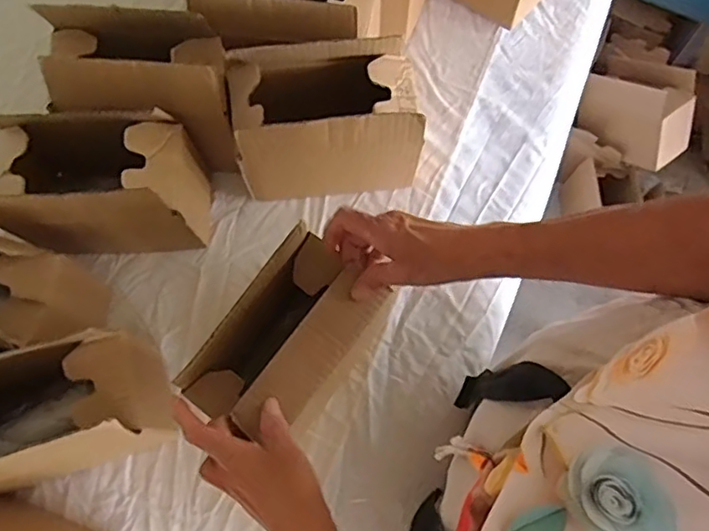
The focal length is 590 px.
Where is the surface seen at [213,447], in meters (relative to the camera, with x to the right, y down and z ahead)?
(-0.106, 0.136, 0.442)

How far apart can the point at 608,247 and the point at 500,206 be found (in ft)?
0.986

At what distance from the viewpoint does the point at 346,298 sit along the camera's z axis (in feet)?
1.666

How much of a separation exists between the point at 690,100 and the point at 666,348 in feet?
3.681

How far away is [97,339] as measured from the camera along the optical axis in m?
0.509

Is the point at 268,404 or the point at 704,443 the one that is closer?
the point at 704,443

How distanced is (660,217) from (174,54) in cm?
48.1

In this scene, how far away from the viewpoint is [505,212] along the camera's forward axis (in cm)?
68.4

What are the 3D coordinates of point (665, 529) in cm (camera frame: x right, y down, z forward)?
(11.0, 9.3, 21.1)

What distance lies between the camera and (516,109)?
725mm

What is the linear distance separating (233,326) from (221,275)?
0.489 feet

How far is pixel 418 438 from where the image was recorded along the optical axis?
0.606 m

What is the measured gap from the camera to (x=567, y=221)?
42.0cm

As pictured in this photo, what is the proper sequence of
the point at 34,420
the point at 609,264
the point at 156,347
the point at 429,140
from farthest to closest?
the point at 429,140 > the point at 156,347 > the point at 34,420 > the point at 609,264

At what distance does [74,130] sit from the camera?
0.551 metres

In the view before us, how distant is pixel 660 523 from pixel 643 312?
0.631 feet

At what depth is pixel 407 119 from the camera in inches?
20.75

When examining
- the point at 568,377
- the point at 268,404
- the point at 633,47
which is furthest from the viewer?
the point at 633,47

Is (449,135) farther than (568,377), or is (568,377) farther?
(449,135)

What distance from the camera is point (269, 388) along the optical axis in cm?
49.5

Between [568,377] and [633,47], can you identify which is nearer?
[568,377]

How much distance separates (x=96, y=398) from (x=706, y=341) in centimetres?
44.8

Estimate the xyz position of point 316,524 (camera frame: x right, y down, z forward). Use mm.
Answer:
(-25, 172, 394)
